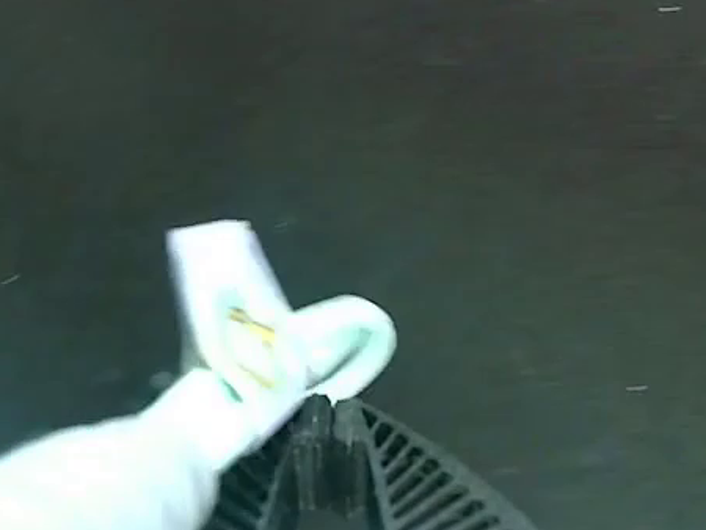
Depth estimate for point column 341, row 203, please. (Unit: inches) 8.4
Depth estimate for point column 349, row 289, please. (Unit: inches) 8.1
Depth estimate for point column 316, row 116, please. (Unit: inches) 8.9
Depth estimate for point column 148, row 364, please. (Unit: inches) 7.9
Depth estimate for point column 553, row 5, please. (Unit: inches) 9.2
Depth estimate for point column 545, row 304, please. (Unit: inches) 7.8
